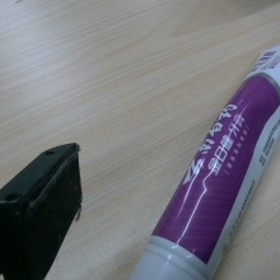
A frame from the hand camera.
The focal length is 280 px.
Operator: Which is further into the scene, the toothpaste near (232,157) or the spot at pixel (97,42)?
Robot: spot at pixel (97,42)
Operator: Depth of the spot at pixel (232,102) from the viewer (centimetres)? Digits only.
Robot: 14.3
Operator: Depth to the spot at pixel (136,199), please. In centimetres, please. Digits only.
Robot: 14.5
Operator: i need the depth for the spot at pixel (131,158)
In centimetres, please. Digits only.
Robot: 16.1
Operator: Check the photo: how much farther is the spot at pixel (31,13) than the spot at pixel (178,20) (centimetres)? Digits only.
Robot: 3.8
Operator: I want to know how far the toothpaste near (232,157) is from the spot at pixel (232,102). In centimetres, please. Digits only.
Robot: 3.6
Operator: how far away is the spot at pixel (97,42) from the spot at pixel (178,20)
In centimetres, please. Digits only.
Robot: 7.6
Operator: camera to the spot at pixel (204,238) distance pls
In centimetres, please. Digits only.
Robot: 10.5
